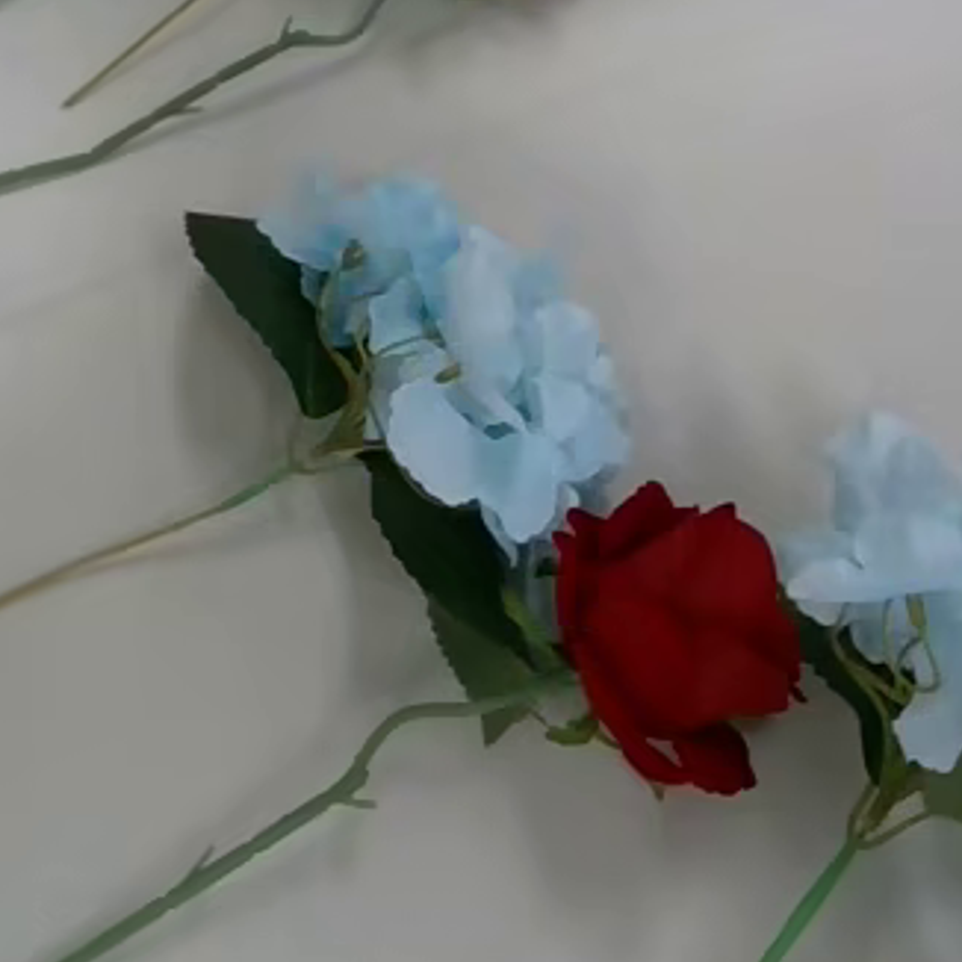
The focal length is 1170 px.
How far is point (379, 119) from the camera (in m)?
0.497
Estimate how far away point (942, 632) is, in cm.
27.8
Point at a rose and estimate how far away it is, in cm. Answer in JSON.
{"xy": [671, 630], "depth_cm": 32.3}
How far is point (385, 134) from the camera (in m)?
0.493
